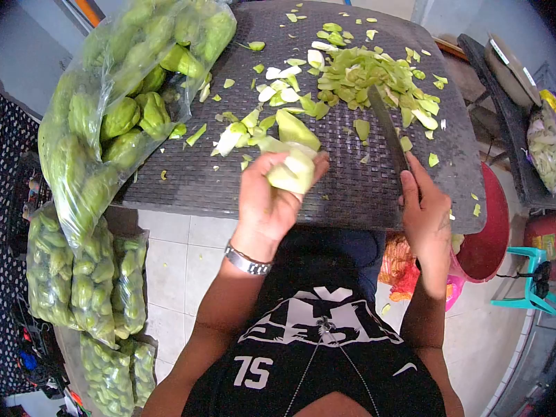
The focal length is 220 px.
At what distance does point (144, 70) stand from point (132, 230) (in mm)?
955

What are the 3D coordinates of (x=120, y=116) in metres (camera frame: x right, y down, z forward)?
(-0.282, -0.167, 0.282)

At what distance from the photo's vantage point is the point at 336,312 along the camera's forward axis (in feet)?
1.052

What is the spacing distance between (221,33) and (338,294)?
595mm

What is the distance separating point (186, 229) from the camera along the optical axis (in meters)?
1.054

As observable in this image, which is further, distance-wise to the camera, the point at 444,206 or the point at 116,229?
the point at 116,229

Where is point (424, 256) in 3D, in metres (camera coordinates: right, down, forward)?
(0.190, 0.061, 0.225)

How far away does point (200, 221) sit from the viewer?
3.534ft

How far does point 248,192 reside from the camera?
255mm

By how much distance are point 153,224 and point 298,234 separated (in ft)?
3.279

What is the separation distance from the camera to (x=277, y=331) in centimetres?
25.7

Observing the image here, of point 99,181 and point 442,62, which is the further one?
point 442,62

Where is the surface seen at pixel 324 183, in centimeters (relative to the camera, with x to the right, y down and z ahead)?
(8.0, -4.2, 36.6)

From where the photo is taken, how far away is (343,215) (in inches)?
13.86

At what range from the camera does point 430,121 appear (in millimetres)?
356

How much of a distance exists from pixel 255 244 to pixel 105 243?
91.2 cm

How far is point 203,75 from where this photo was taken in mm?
398

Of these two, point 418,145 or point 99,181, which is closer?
point 99,181

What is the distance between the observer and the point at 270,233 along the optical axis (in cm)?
27.0

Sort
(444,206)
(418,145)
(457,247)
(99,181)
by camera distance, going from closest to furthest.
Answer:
(444,206) < (99,181) < (418,145) < (457,247)

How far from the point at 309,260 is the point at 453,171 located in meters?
0.369

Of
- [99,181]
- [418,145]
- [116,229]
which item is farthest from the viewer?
[116,229]

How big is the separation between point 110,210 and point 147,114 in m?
0.840
